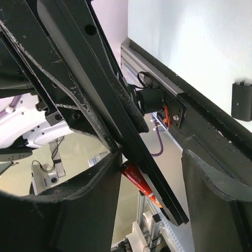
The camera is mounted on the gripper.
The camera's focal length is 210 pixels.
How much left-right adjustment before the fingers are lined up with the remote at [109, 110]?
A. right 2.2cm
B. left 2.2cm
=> B
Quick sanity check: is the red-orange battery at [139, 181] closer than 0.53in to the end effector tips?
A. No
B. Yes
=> A
